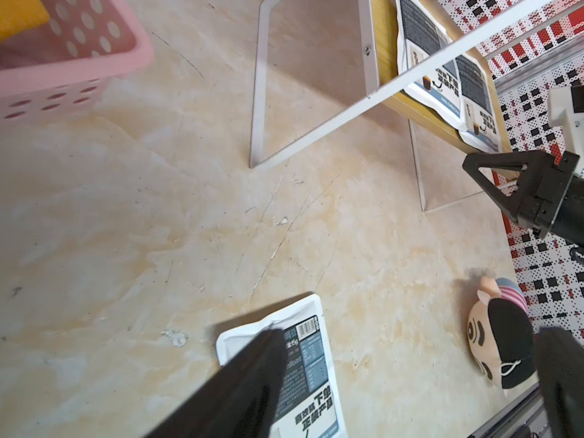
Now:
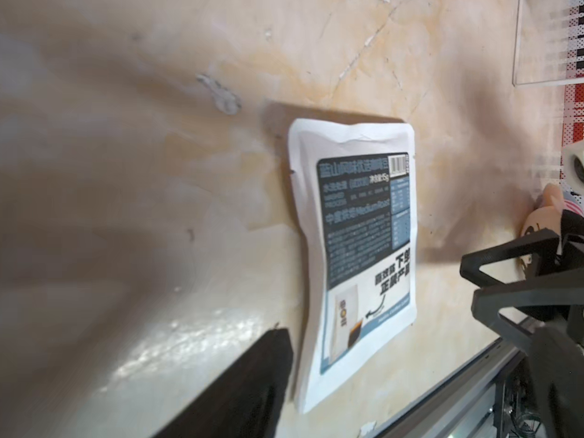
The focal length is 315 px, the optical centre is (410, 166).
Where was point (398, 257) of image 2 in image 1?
[317, 396]
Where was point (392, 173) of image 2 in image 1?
[301, 336]
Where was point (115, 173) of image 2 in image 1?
[119, 405]
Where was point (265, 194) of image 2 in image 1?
hidden
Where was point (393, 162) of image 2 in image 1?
[301, 328]
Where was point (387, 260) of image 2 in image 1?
[306, 402]
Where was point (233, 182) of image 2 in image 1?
[186, 385]
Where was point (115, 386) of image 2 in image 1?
out of view
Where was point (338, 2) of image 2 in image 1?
[247, 244]
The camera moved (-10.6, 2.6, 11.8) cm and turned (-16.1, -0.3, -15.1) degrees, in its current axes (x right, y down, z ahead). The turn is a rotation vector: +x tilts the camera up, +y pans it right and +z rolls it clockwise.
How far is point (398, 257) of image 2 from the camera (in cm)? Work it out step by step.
Match in image 1: (317, 396)
Lens distortion: small, but non-square pixels can throw off triangulation
Depth by eye ≈ 19.3 cm
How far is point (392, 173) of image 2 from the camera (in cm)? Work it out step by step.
Match in image 1: (301, 336)
Lens distortion: small, but non-square pixels can throw off triangulation
Depth by eye ≈ 18.1 cm
